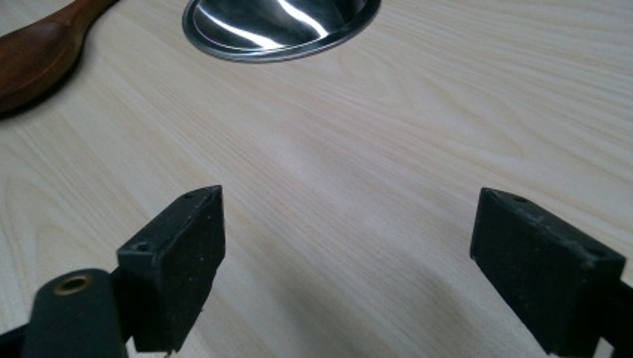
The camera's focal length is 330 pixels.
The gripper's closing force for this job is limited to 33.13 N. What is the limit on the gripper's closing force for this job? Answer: 33.13 N
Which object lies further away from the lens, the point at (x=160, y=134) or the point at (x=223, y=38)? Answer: the point at (x=223, y=38)
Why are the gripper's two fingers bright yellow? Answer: The gripper's fingers are not yellow; they are black.
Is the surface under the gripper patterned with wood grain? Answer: Yes, the surface has a visible wood grain pattern.
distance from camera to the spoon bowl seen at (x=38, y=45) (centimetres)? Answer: ~22.3cm
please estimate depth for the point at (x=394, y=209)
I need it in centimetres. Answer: ~13.7cm
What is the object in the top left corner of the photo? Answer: A wooden spoon
